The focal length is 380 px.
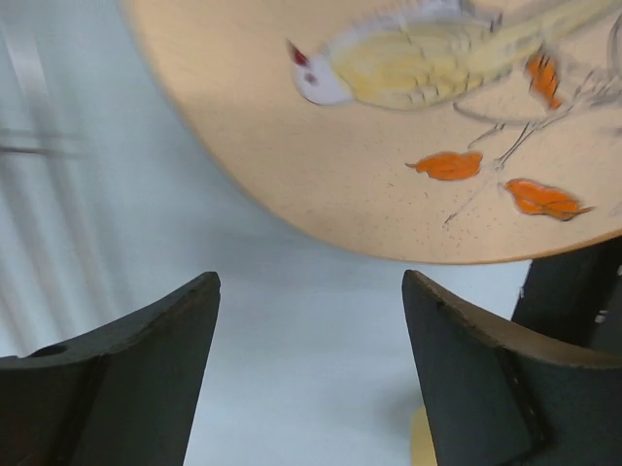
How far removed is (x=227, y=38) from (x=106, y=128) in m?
0.081

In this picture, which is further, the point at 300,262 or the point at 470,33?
the point at 300,262

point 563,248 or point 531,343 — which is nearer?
point 531,343

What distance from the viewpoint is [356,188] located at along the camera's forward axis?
15.7 centimetres

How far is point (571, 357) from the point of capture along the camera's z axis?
0.064 meters

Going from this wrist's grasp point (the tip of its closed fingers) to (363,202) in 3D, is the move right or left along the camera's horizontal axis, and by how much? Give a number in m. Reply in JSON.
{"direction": "right", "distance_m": 0.022}

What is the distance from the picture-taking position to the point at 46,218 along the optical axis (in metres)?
0.202

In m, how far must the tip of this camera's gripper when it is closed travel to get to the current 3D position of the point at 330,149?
0.052

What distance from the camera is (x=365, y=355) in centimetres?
21.7

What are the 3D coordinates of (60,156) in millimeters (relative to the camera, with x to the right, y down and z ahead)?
(-128, -37, 183)

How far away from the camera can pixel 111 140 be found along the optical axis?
0.176 meters

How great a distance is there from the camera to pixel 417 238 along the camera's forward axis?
0.527ft

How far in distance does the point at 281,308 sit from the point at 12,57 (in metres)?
0.173

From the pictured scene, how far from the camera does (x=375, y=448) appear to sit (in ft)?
0.837

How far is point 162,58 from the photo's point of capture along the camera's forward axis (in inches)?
5.14

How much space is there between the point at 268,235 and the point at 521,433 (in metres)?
0.142

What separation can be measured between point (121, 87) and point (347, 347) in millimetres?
176

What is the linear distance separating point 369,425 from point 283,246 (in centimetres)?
14.3

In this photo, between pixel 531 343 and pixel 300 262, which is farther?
pixel 300 262

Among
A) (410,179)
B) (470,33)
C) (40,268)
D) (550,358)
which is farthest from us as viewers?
(40,268)

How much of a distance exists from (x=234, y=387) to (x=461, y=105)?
0.214 m

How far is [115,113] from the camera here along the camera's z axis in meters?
0.170

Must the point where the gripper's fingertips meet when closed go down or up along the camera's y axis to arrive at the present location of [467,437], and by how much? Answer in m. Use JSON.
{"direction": "down", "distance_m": 0.031}

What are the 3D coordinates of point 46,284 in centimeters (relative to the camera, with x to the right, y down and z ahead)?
(-16.6, 3.3, 22.4)

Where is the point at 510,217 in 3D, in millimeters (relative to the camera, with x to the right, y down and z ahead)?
(79, -6, 152)

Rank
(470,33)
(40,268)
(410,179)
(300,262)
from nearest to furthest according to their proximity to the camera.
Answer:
(470,33) → (410,179) → (300,262) → (40,268)

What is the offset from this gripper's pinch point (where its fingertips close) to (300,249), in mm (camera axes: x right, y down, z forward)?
(-6, -9, 41)
